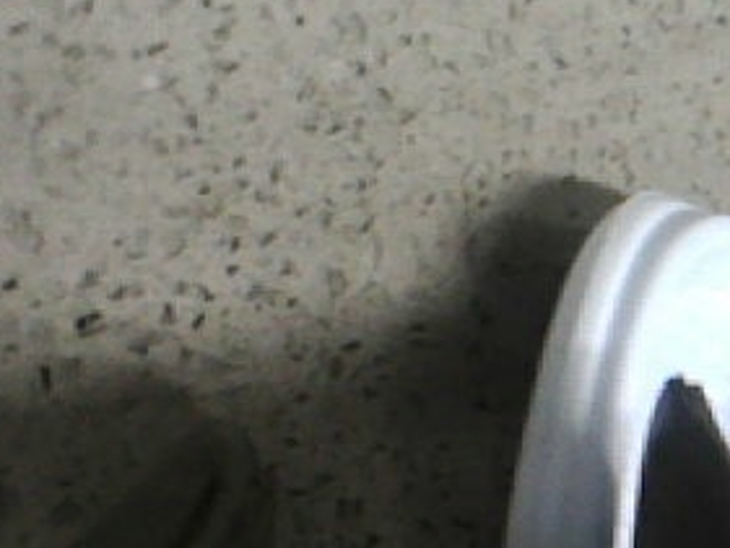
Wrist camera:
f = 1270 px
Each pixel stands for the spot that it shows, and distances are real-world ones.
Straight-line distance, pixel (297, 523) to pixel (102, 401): 2.7 cm.
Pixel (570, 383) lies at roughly 14.5 cm from the camera.
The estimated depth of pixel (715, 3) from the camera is 19.9 cm.
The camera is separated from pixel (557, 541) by 14.0 cm.
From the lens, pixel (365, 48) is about 15.6 cm away.
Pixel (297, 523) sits 14.3 cm from the camera.
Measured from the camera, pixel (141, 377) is 13.4 cm away.
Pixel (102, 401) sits 13.2 cm from the camera.
